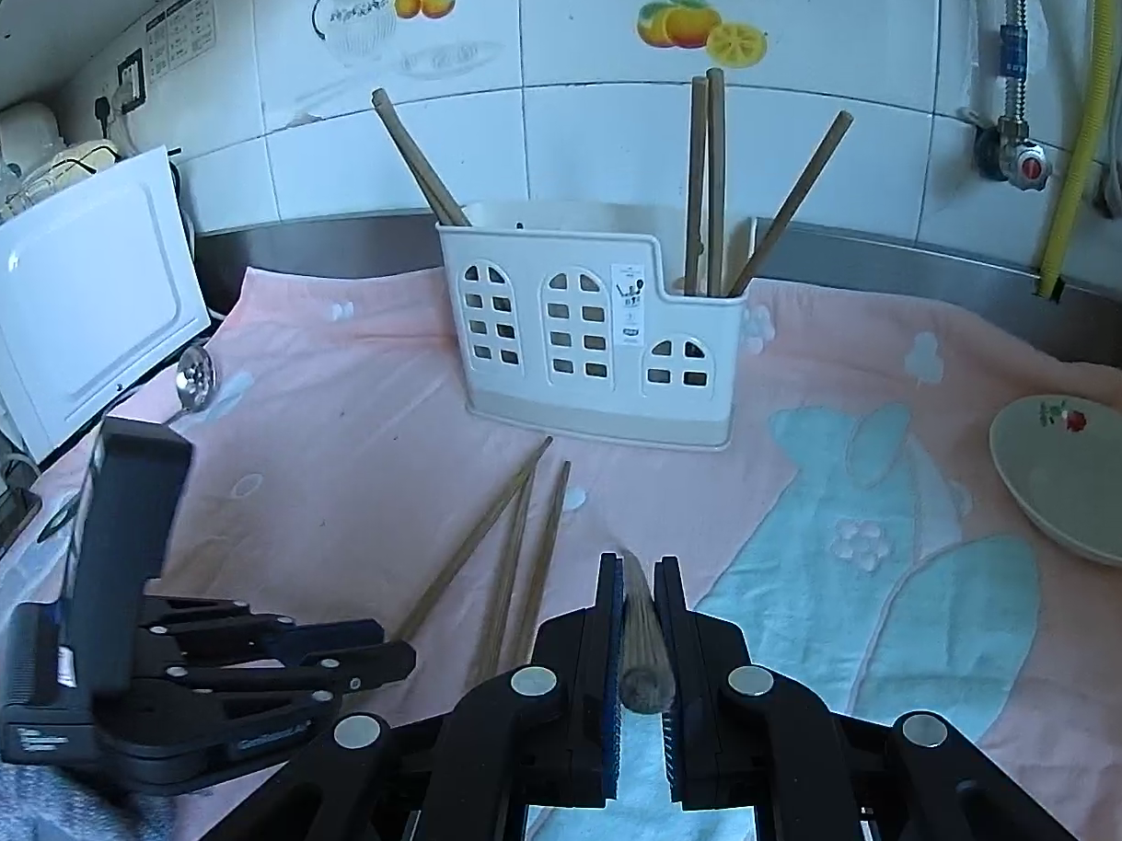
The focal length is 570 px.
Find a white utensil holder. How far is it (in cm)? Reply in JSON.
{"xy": [578, 339], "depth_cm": 34.2}
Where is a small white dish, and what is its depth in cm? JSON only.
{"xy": [1094, 479], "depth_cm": 31.1}
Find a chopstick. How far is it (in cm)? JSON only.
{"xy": [430, 185], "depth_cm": 29.9}
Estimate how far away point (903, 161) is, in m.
0.366
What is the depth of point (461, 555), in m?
0.294
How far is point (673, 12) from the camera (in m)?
0.343
